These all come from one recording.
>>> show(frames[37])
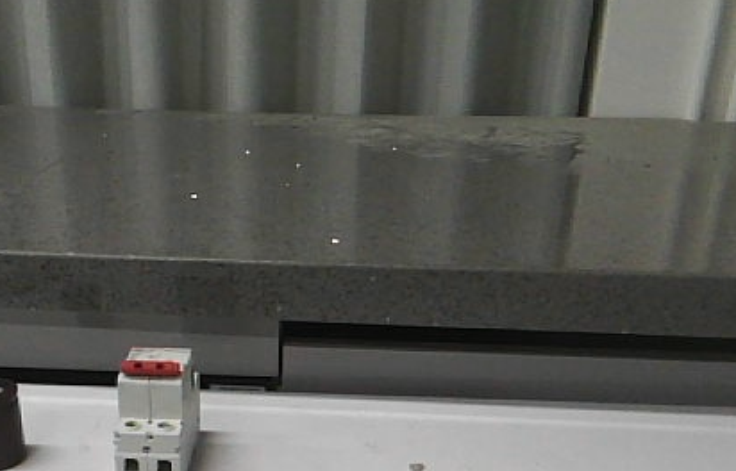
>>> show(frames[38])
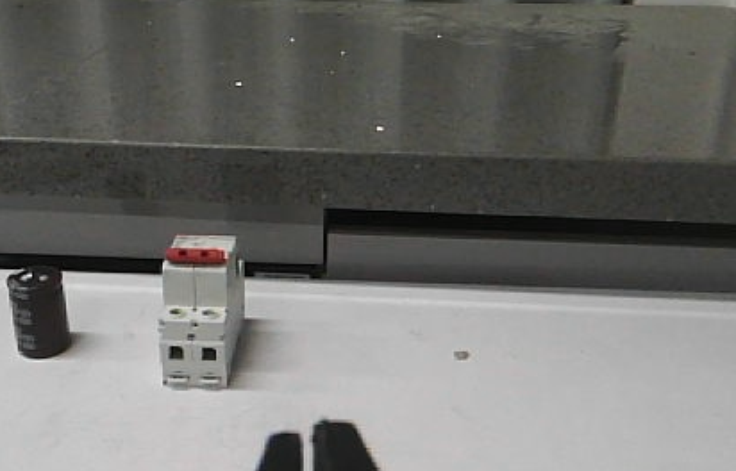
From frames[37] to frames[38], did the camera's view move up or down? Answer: down
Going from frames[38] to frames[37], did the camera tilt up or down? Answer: up
